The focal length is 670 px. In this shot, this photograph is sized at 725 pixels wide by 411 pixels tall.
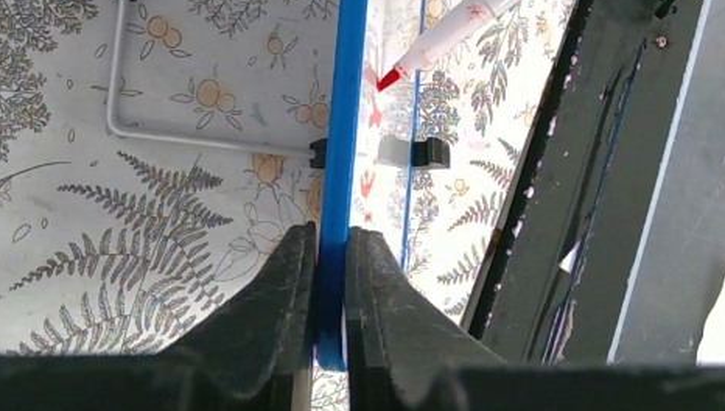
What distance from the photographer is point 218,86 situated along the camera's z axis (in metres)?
0.31

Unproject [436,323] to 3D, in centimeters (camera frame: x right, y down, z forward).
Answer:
(1.0, 1.6, 9.2)

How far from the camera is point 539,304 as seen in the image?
43.7 centimetres

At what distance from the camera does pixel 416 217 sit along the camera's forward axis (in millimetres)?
379

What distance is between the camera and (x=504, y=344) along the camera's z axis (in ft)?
1.38

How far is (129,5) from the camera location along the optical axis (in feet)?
0.93

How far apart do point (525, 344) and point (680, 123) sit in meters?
0.23

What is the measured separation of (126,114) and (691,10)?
1.501 ft

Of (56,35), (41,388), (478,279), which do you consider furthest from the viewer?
(478,279)

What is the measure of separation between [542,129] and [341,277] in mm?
337

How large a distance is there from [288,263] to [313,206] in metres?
0.22

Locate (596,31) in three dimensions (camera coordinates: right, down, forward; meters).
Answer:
(0.164, -0.122, 0.465)

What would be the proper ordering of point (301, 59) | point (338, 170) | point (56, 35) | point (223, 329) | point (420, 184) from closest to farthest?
point (223, 329) < point (338, 170) < point (56, 35) < point (301, 59) < point (420, 184)

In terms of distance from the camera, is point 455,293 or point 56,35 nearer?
point 56,35

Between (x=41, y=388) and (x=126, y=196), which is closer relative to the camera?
(x=41, y=388)

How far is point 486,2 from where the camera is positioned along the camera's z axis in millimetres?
171

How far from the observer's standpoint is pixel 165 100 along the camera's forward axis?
0.29 meters

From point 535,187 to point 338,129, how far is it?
0.32 m

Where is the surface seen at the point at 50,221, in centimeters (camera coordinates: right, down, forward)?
(-12.7, 0.6, 26.9)

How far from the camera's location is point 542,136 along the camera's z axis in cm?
43.7

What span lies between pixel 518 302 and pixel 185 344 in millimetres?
366

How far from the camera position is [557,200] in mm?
445

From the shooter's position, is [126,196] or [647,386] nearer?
[647,386]
